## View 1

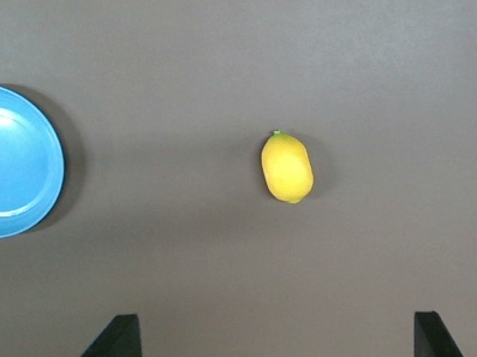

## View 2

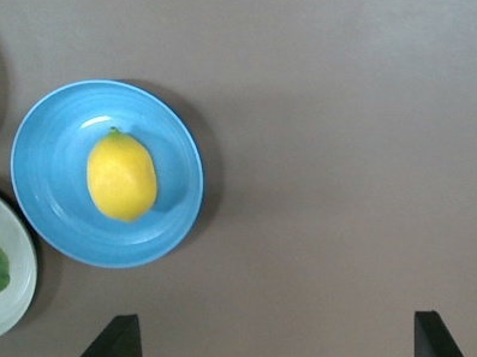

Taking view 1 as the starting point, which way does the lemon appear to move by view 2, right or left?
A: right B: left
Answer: B
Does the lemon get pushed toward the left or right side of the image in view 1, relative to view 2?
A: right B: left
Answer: A
